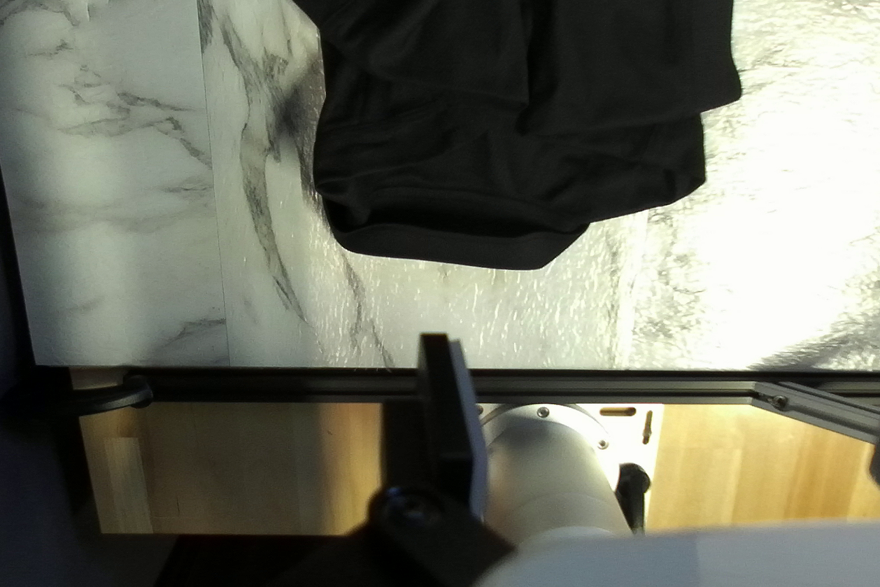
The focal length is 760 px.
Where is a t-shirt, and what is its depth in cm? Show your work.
Location: (526, 84)
Edge pixels: (319, 121), (700, 121)
Apparent size = 700 - 319 = 381 px
Actual size ≈ 24.9 cm
Distance from the camera = focal length * actual size / apparent size = 760 * 24.9 / 381 = 49.7 cm
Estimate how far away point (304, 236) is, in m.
0.556
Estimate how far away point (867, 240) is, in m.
0.529
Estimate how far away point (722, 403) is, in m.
0.577
